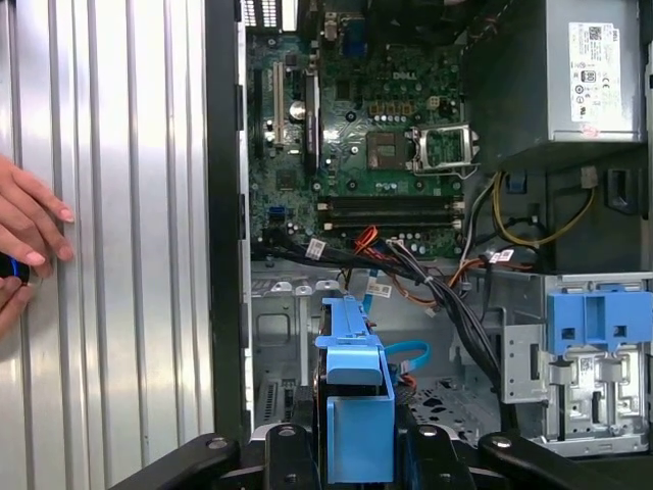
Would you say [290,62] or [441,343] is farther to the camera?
[441,343]

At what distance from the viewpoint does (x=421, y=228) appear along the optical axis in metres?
0.44

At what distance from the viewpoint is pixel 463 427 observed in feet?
1.19

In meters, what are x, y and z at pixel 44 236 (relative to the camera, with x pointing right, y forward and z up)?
(-0.290, 0.415, 0.014)

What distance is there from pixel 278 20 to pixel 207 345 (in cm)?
35.1

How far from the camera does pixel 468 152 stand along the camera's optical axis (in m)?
0.43

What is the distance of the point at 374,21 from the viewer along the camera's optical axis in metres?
0.37

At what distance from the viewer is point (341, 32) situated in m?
0.42

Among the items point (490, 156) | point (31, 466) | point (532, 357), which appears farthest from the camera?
point (31, 466)

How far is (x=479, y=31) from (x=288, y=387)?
1.372ft

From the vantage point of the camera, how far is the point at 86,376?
43.8 centimetres

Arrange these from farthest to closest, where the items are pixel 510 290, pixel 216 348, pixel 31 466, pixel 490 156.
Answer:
1. pixel 31 466
2. pixel 490 156
3. pixel 510 290
4. pixel 216 348

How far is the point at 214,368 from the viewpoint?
0.28 m

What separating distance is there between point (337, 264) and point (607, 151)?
25.7 centimetres

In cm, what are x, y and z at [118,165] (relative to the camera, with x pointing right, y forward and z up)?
(-22.3, 43.8, 9.1)

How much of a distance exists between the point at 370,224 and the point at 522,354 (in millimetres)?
192

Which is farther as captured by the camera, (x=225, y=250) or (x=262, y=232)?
(x=262, y=232)

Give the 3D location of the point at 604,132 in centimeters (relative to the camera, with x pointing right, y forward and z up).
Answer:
(22.3, 31.8, 9.3)

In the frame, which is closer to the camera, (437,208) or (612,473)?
(612,473)

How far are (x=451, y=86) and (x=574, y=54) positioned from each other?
148mm

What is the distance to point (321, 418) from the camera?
130 mm

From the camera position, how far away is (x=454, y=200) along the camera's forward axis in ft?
1.44

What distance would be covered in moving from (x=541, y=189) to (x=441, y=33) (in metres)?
0.22
